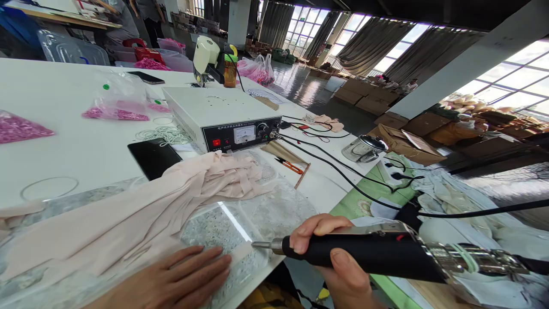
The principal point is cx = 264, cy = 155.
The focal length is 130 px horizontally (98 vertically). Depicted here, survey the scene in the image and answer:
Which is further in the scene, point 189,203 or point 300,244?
point 189,203

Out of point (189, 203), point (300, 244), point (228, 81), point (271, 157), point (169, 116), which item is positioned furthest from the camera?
point (228, 81)

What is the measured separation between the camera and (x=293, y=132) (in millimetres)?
595

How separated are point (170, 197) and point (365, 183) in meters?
0.679

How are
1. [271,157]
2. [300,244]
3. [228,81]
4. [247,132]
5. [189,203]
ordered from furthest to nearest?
[228,81]
[271,157]
[247,132]
[189,203]
[300,244]

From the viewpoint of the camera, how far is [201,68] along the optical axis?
2.005 ft

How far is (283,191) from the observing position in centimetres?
33.4

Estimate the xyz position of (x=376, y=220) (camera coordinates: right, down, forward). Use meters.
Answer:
(0.348, 0.269, 0.418)

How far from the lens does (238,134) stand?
0.354m

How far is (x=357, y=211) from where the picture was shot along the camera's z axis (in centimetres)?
43.8

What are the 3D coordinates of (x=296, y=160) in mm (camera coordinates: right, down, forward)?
(104, 23, 443)

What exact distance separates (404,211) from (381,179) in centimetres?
18.8

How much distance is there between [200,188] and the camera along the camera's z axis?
0.813ft

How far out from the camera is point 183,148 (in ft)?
1.212

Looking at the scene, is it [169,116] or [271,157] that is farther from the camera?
[169,116]

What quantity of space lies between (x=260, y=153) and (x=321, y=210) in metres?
0.256

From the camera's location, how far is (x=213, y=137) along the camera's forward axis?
31.5 cm

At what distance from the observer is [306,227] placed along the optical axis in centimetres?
16.0

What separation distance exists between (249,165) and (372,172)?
623 mm

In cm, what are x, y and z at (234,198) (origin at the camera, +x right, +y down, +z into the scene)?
(-6.2, 11.9, 27.5)

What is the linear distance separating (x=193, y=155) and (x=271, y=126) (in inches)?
9.89

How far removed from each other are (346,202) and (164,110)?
0.757 metres
